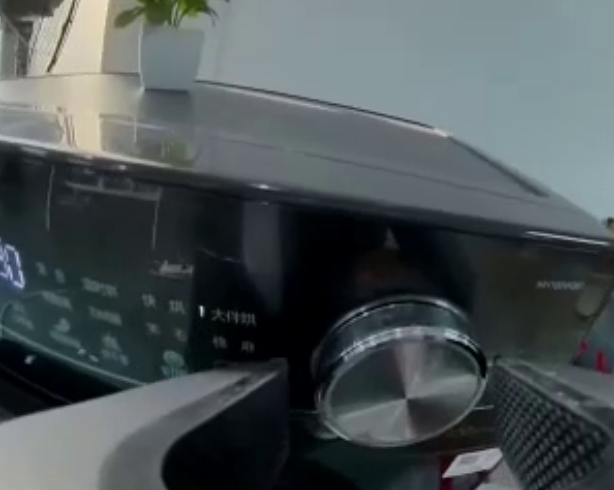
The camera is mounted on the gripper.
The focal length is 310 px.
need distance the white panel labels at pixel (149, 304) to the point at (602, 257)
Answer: 18.4 cm
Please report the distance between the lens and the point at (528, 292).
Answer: 10.4 cm
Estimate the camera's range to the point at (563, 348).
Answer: 12.1 cm
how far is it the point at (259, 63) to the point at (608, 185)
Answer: 118.1 cm
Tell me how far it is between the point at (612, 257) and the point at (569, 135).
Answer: 93.1 cm
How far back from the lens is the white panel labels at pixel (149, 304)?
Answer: 11.2 cm
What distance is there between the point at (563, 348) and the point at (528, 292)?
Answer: 5.6 cm
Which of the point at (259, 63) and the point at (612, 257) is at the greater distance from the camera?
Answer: the point at (259, 63)
